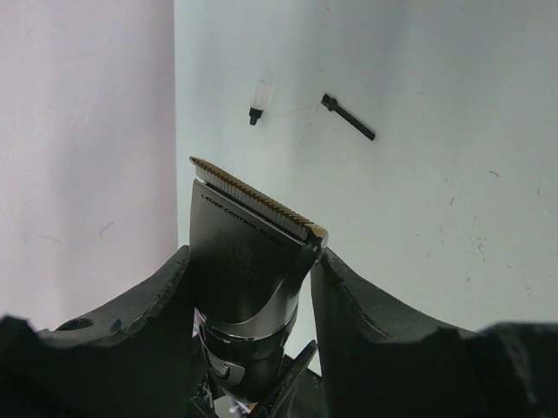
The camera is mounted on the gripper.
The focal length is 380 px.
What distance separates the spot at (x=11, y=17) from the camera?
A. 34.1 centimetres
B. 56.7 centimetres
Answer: B.
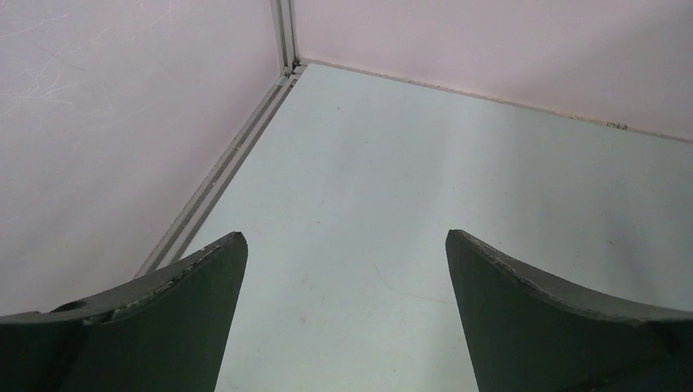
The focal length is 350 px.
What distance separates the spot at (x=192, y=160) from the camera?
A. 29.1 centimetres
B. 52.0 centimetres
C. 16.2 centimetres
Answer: B.
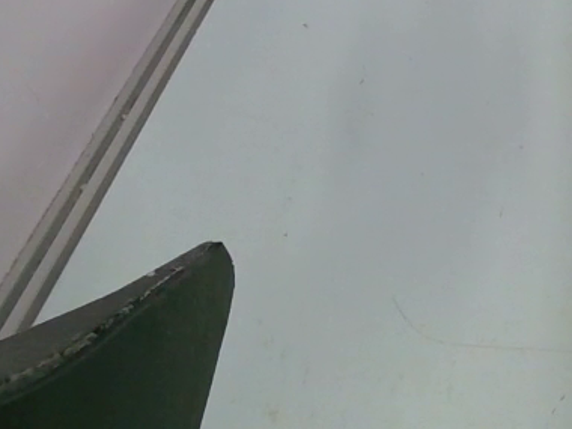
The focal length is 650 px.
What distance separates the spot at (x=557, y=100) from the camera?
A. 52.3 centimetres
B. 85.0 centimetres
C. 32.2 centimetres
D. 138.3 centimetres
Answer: A.
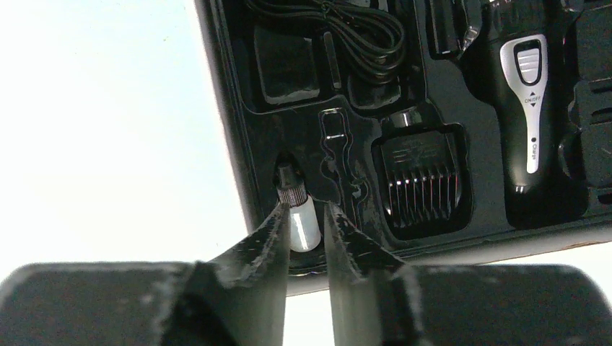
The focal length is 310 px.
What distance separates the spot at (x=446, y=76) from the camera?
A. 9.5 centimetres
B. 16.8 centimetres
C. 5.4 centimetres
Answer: B.
